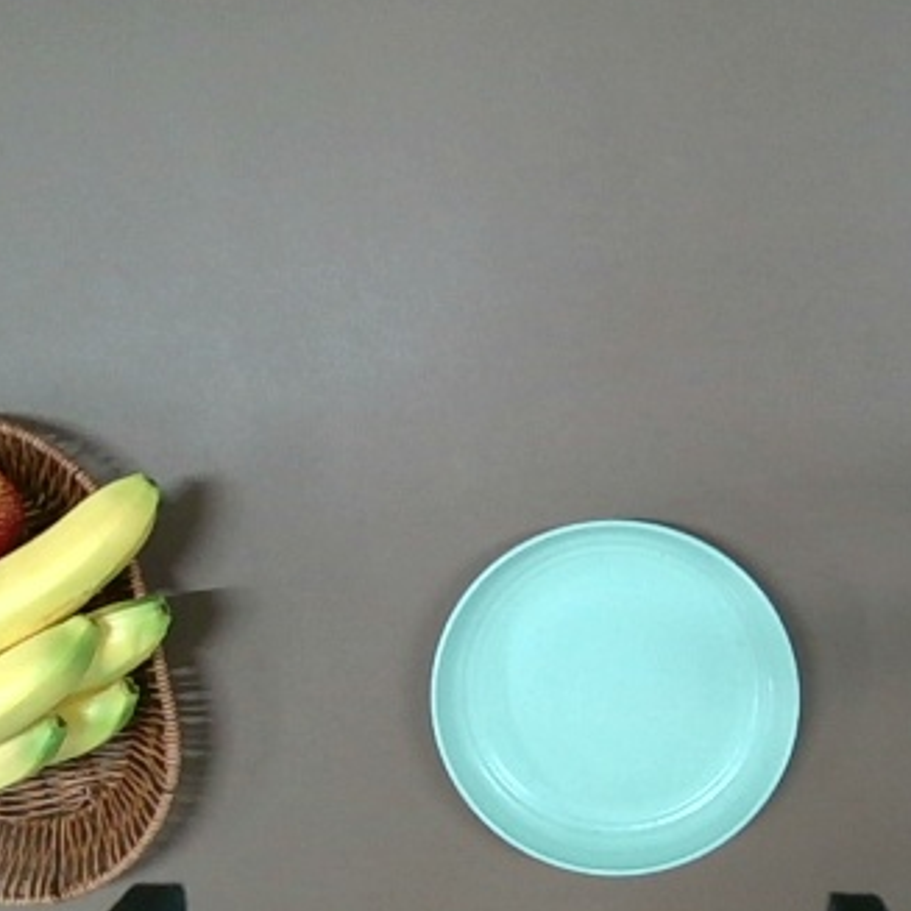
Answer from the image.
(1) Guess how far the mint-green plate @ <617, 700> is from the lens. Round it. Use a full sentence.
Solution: The mint-green plate @ <617, 700> sits 60 cm from the camera.
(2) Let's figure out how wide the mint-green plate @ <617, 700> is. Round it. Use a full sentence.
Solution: The real-world width of the mint-green plate @ <617, 700> is close to 20 cm.
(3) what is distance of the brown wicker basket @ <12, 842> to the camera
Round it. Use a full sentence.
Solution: Seen from the camera, the brown wicker basket @ <12, 842> lies at a depth of 62 cm.
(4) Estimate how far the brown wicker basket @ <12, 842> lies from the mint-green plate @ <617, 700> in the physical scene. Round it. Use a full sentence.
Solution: From the mint-green plate @ <617, 700> to the brown wicker basket @ <12, 842> it is 36 cm.
